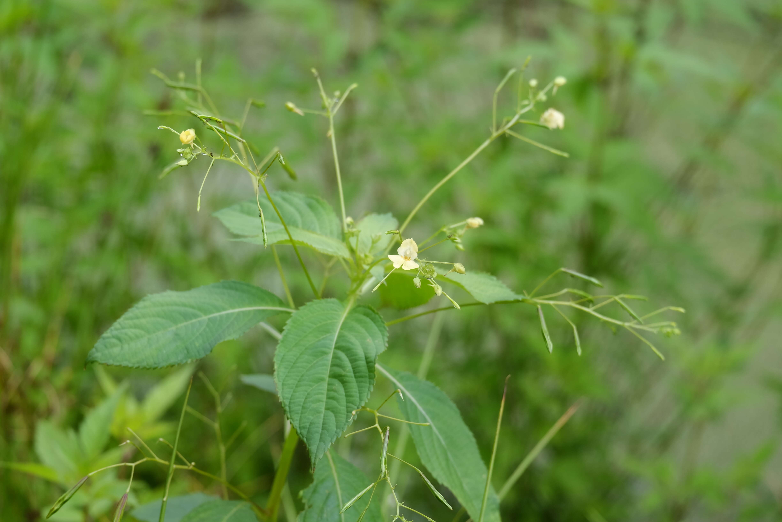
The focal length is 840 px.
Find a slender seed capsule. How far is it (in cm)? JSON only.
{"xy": [385, 453], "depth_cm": 32.2}
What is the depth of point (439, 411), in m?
0.377
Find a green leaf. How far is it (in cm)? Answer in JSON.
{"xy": [184, 325], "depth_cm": 34.6}
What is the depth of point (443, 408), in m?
0.378
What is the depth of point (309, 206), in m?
0.402
